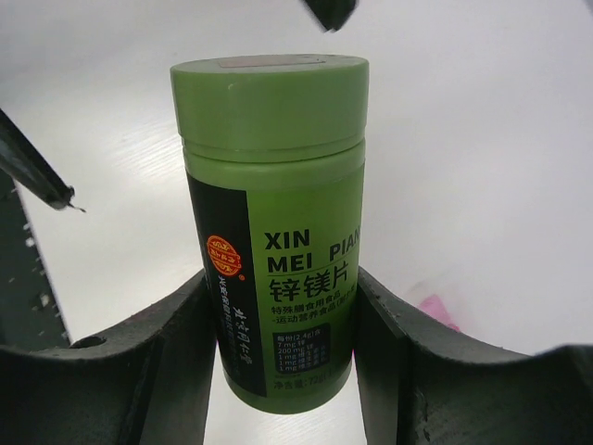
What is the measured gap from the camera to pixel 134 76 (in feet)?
1.382

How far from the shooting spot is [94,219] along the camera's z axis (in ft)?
1.289

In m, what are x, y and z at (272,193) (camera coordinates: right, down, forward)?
(-0.005, -0.007, 0.080)

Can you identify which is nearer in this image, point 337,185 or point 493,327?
point 337,185

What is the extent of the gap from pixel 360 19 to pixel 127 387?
1.569 ft

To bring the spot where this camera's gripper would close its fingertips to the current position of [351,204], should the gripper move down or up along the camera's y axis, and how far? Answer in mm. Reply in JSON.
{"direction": "up", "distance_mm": 26}

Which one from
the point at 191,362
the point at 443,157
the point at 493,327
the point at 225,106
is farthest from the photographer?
the point at 443,157

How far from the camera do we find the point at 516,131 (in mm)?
415

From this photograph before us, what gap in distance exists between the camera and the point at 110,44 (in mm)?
428

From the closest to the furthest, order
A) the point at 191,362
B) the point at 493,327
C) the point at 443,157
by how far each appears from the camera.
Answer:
the point at 191,362 → the point at 493,327 → the point at 443,157

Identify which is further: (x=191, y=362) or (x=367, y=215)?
(x=367, y=215)

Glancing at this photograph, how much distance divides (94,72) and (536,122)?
51.8cm

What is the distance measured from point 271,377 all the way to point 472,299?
1.104ft

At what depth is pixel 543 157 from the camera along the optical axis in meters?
0.410

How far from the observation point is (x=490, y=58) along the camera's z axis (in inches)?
16.90

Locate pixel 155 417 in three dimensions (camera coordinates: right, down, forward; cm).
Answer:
(-2.9, 4.0, 7.4)

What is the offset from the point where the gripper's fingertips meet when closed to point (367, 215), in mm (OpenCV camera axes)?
(81, -31, 248)

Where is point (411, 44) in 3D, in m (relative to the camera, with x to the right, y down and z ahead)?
(0.138, -0.217, 0.431)

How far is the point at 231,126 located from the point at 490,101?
44.0cm

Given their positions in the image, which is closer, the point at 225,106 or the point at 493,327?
the point at 225,106

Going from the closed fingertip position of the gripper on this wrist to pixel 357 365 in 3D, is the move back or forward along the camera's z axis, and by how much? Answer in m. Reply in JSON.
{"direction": "back", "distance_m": 0.020}

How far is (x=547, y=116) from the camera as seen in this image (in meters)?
0.419

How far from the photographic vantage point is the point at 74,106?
0.414 meters

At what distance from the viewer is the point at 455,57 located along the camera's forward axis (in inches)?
16.89

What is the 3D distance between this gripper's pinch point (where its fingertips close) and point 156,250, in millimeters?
281

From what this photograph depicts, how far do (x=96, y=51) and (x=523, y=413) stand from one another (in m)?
0.519

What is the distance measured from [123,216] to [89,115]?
12.8 cm
